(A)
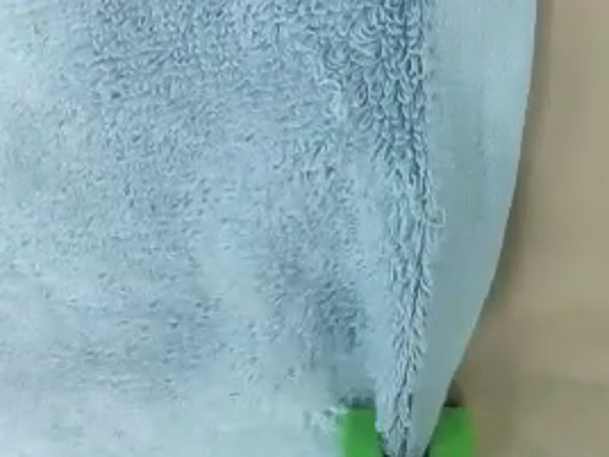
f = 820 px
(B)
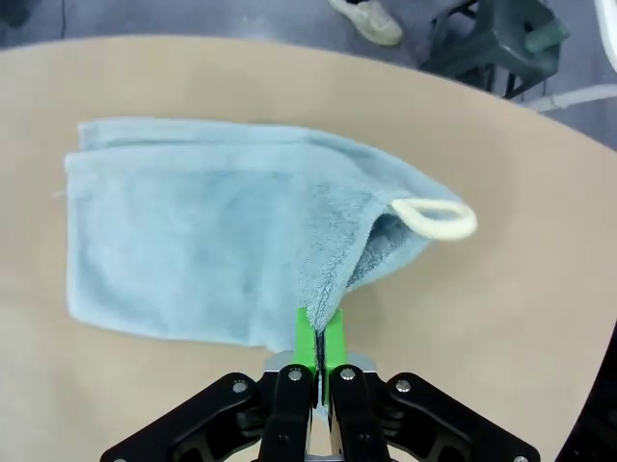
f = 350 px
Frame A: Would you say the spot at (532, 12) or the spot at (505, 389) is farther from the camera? The spot at (505, 389) is farther.
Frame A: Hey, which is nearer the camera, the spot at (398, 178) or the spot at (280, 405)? the spot at (398, 178)
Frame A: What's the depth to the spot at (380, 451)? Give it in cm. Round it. About 14 centimetres.
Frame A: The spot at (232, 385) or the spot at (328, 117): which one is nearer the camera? The spot at (328, 117) is the nearer one.
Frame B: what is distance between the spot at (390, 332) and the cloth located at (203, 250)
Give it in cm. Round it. Somewhere around 18 centimetres.
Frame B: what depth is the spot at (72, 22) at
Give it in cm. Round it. Roughly 96 centimetres.
